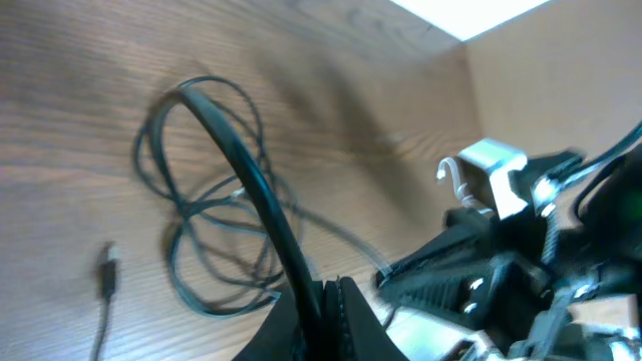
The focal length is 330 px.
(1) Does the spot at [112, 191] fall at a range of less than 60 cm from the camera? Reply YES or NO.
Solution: YES.
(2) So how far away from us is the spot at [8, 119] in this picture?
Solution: 24.2 cm, roughly.
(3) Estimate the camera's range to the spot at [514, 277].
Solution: 21.3 cm from the camera.
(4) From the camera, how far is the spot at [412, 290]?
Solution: 22.3 cm.
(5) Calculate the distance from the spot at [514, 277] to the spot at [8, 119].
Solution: It comes to 38.0 cm.
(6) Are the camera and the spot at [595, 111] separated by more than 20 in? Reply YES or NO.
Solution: YES.
